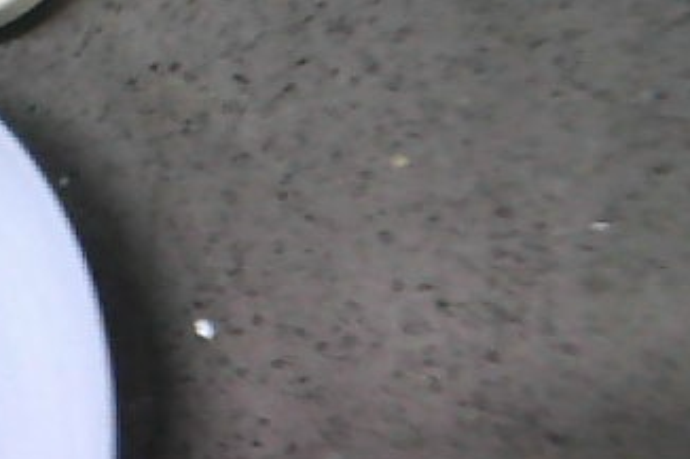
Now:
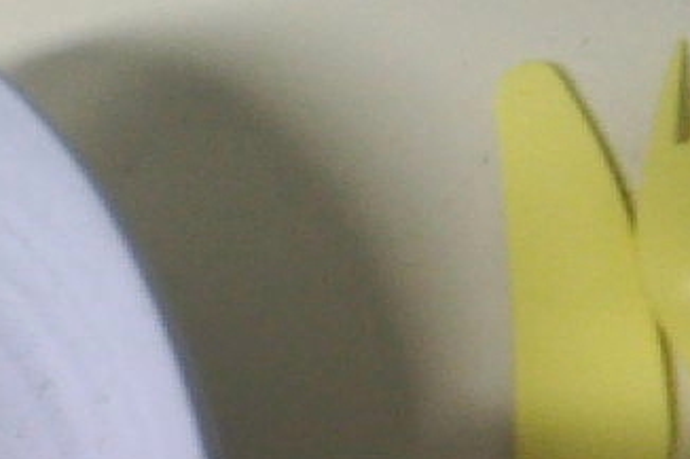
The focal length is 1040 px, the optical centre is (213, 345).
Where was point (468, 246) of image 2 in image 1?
out of view
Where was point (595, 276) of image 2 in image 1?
out of view
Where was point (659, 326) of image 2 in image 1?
out of view
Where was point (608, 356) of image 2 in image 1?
out of view
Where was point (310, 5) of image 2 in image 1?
out of view
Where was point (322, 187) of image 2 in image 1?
out of view
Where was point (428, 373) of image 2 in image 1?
out of view
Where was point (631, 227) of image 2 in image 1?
out of view
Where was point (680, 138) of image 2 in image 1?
out of view
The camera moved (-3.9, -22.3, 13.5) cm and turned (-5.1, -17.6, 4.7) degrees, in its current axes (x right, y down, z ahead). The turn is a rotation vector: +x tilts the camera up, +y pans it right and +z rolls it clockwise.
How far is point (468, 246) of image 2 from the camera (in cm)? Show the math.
In image 1: out of view, so can't triangulate
Depth ~ 17.5 cm
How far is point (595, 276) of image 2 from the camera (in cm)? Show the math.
In image 1: out of view, so can't triangulate
Depth ~ 16.0 cm
